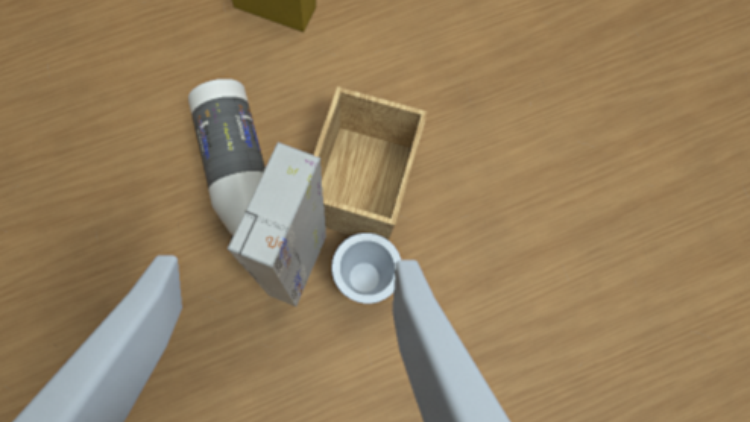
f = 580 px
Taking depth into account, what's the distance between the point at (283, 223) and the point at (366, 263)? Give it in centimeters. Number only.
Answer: 17.6
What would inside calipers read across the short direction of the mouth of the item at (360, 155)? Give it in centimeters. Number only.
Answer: 6.0
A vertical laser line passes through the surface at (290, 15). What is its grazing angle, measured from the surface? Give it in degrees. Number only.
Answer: 0
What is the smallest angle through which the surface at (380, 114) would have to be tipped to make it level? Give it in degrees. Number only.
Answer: 90
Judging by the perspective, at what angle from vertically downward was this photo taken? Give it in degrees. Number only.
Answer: 16
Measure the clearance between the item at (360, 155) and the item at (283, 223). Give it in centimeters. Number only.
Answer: 0.5
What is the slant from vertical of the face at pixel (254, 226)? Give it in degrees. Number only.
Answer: 90
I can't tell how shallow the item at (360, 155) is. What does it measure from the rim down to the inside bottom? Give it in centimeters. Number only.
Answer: 6.4
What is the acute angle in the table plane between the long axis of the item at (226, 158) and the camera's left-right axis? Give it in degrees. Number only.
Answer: 73
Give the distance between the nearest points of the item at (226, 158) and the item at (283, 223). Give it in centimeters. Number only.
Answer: 0.7
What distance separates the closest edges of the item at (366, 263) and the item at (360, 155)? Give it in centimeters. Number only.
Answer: 0.5
